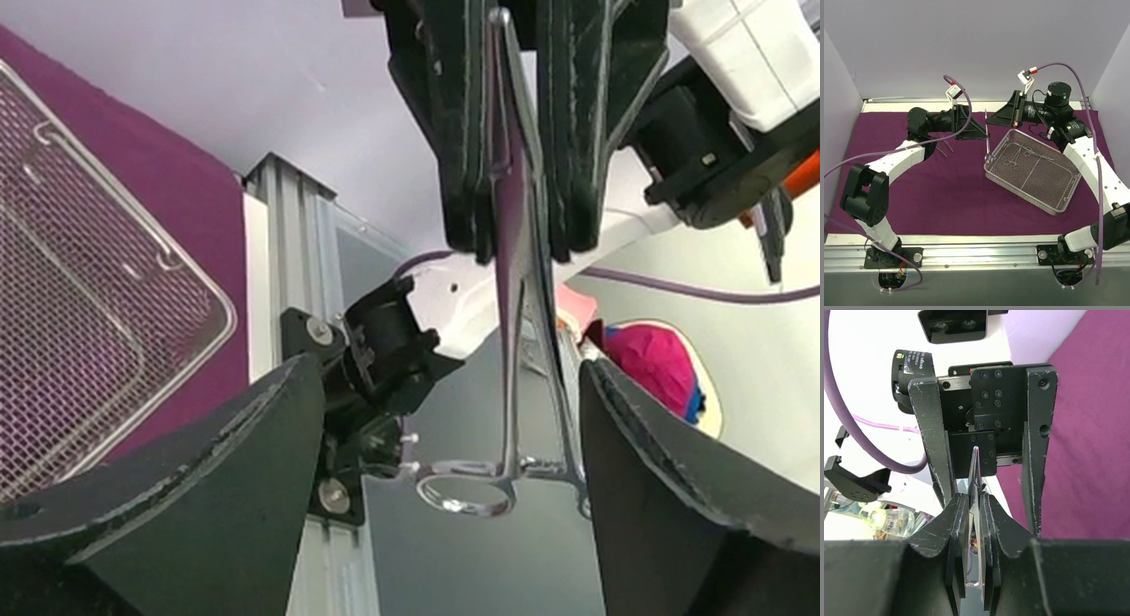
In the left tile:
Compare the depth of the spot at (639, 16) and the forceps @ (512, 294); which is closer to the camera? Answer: The forceps @ (512, 294)
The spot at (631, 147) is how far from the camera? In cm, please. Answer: 48.7 centimetres
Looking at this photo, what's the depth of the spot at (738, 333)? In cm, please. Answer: 226.6 centimetres
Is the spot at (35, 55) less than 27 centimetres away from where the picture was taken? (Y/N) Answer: N
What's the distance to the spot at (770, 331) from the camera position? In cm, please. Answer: 222.9 centimetres
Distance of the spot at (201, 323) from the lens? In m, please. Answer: 0.545 metres
